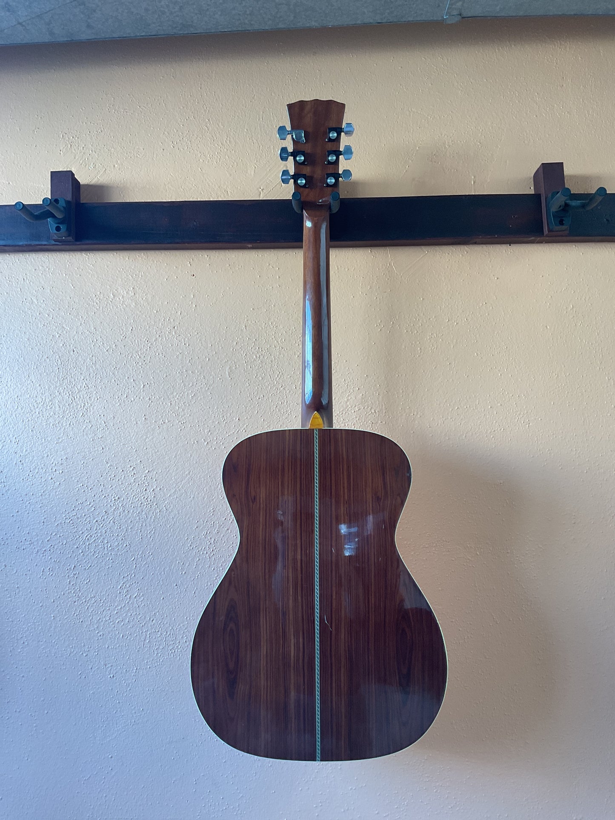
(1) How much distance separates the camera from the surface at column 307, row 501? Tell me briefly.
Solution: 93.3 cm from the camera.
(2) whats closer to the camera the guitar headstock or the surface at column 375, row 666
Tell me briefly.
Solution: The surface at column 375, row 666 sits closer.
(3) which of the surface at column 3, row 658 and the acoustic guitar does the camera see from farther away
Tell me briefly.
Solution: It would be the surface at column 3, row 658.
